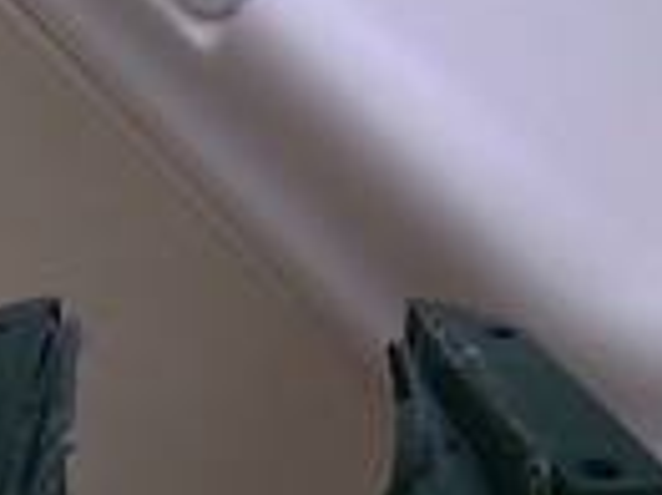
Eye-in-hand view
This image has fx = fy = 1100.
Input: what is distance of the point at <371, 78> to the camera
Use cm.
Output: 12.9
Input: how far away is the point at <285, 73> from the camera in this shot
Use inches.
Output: 5.2
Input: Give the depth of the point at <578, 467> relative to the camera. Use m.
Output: 0.079
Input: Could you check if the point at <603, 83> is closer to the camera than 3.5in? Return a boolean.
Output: false
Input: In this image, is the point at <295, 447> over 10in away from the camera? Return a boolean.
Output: false
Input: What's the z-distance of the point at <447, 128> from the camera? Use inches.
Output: 5.0
